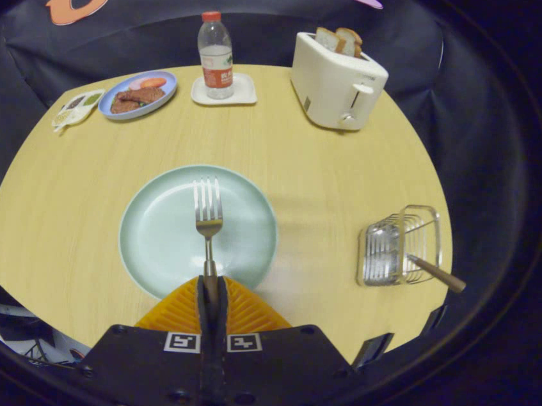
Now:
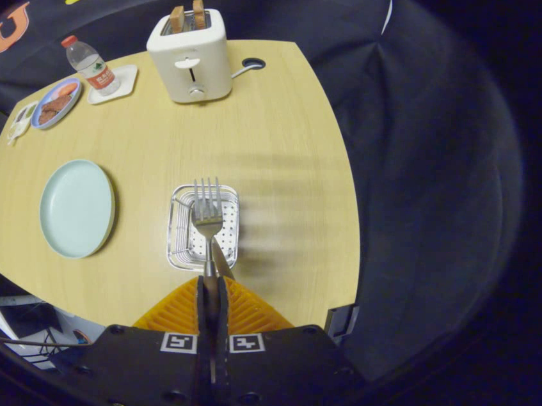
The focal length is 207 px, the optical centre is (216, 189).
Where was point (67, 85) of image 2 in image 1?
[151, 78]
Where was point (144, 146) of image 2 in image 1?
[295, 165]
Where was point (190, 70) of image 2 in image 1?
[356, 96]
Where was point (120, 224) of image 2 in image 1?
[277, 259]
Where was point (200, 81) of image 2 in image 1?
[355, 109]
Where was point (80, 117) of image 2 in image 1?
[180, 116]
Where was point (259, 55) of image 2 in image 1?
hidden
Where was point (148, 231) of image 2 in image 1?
[315, 265]
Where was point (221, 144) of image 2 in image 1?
[368, 175]
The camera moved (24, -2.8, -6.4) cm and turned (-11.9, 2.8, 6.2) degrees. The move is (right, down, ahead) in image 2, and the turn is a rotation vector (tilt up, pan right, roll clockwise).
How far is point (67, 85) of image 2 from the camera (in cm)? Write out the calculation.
In image 1: (151, 78)
Lens distortion: too large to triangulate
Depth by eye ≈ 43.4 cm
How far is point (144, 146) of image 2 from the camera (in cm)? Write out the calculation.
In image 1: (295, 165)
Lens distortion: too large to triangulate
Depth by eye ≈ 36.7 cm
